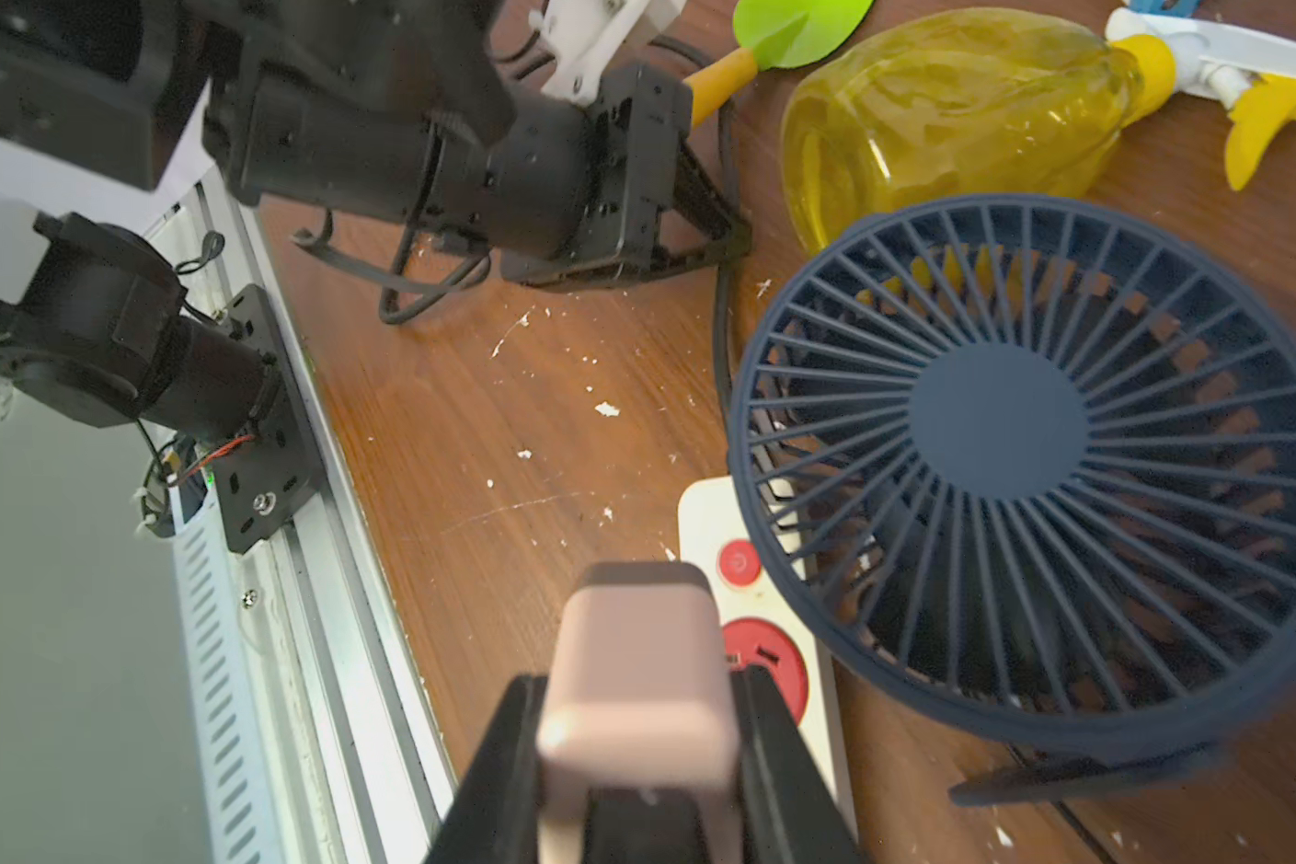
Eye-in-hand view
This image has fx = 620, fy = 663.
**Is the dark blue desk fan nearer to the camera than the pale pink plug, or the other way round?**
The pale pink plug.

**I'm wondering whether the dark blue desk fan is less wide than 6.1 centimetres.**
No.

